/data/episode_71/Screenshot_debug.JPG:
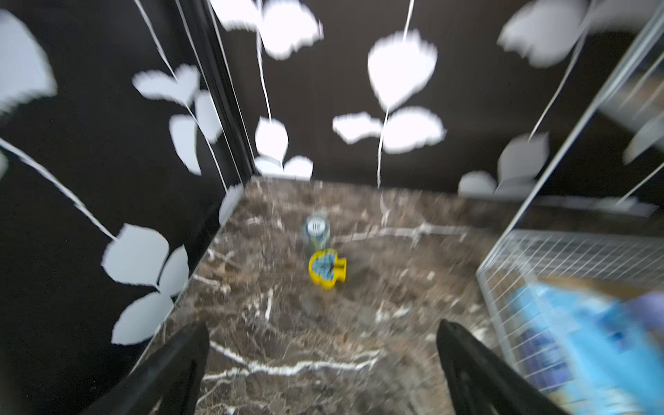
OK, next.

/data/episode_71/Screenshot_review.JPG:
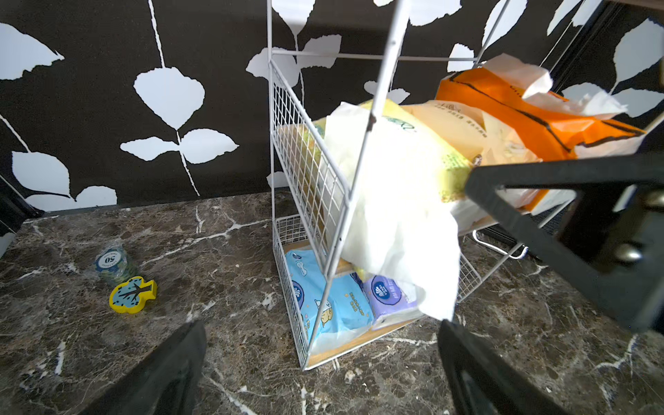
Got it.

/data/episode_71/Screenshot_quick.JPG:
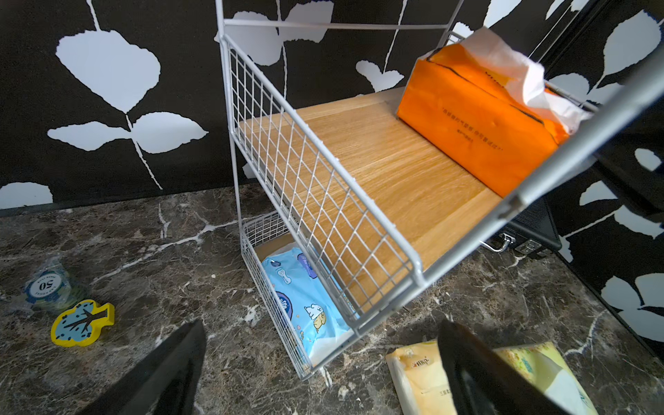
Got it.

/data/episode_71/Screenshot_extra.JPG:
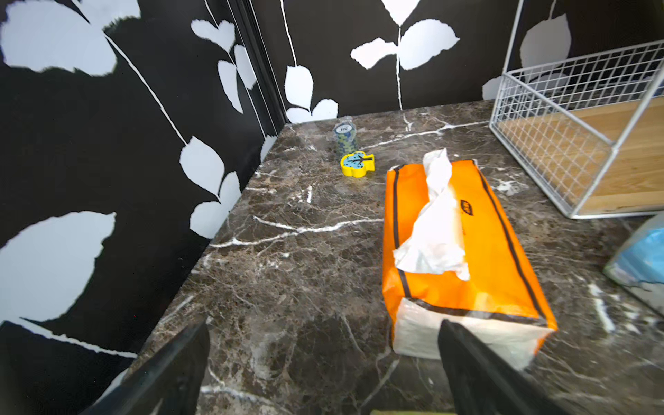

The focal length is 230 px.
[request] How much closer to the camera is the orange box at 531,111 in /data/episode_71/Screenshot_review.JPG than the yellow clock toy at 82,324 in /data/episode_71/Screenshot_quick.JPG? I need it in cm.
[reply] 7.7 cm.
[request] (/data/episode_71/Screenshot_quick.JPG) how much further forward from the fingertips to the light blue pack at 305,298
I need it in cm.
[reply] Approximately 16.4 cm.
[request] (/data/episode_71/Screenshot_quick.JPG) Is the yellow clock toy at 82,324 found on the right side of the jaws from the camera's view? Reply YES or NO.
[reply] NO.
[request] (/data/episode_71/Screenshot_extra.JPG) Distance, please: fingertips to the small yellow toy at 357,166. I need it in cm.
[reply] Approximately 29.7 cm.
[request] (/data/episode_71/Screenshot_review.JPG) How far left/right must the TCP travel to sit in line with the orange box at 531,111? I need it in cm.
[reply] Right: 18.4 cm.
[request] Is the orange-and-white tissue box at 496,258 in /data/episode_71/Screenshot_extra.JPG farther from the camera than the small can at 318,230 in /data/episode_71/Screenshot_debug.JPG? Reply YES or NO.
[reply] NO.
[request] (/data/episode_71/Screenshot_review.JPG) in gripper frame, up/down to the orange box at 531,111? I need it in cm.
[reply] Up: 6.1 cm.
